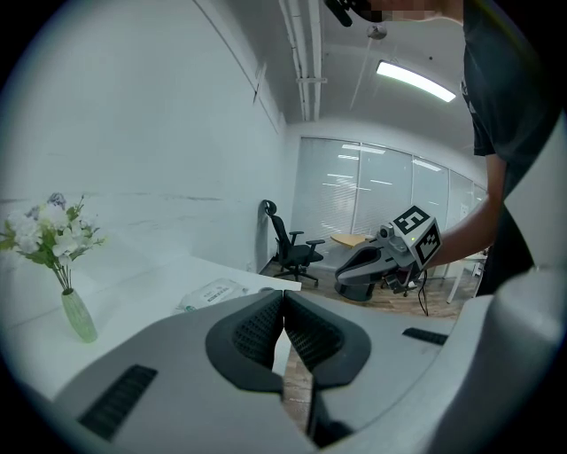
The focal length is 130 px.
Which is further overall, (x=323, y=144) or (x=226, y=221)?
(x=323, y=144)

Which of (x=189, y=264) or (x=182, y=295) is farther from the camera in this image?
(x=189, y=264)

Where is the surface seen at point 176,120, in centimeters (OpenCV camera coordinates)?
(-50.0, -49.6, 42.1)

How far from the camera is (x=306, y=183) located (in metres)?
2.407

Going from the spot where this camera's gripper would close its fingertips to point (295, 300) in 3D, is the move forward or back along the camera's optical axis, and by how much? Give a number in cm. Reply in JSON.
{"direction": "back", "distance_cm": 2.0}

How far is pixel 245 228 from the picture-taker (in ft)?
4.508

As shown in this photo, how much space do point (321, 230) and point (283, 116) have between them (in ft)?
7.315

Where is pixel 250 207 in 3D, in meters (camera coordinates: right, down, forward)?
(-0.364, -0.198, 1.406)

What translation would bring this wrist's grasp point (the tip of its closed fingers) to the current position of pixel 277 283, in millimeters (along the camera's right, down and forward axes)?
(-35, 188, 429)

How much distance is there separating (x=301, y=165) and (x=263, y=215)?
1.275 metres

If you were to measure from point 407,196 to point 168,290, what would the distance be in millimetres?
3542

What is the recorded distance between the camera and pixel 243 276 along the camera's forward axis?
1.843 feet

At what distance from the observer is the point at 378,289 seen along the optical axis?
75.65 inches

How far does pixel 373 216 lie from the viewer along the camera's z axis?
2.308 m

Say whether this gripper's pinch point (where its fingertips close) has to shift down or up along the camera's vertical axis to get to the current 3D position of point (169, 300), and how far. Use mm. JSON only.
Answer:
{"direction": "down", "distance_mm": 187}

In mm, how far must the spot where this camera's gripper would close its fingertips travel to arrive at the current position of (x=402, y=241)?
212

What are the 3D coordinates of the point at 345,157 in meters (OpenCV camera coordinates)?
(1.170, -1.306, 2.235)

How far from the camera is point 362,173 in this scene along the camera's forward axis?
2.230m

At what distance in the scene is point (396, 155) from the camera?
206.8 centimetres

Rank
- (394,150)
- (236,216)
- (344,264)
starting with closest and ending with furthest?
(344,264)
(236,216)
(394,150)

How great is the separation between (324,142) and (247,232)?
2206mm

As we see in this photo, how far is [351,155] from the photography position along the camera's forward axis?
7.269 ft

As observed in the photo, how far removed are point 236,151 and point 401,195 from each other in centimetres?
301.3

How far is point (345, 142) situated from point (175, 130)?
269.5 centimetres

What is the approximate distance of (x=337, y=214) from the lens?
2406mm

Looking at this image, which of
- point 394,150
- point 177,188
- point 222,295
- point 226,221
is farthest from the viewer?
point 394,150

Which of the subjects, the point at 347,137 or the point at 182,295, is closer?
the point at 182,295
